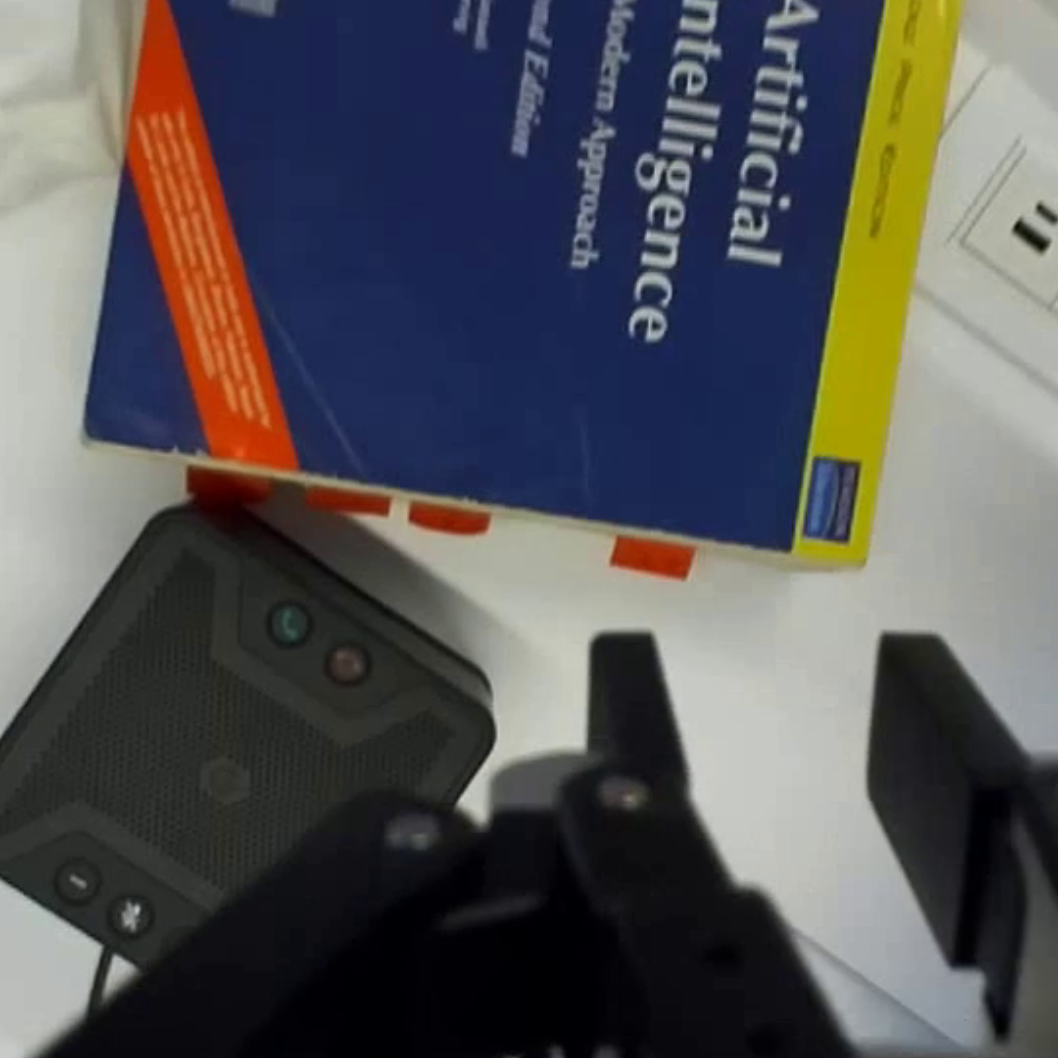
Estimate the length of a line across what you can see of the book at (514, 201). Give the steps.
Physical size ≈ 23.9 cm
Edges: (128, 138), (912, 267)
Size in the image = sqrt((912 - 128)^2 + (267 - 138)^2) = 795 px
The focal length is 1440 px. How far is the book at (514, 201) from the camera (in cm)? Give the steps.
Depth = focal length * physical size / size in the image = 1440 * 23.9 / 795 = 43.3 cm
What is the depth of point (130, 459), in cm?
47.0
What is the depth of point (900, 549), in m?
0.496
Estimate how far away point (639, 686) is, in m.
0.153
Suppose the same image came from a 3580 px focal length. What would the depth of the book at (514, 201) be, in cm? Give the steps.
Depth = focal length * physical size / size in the image = 3580 * 23.9 / 795 = 107.6 cm
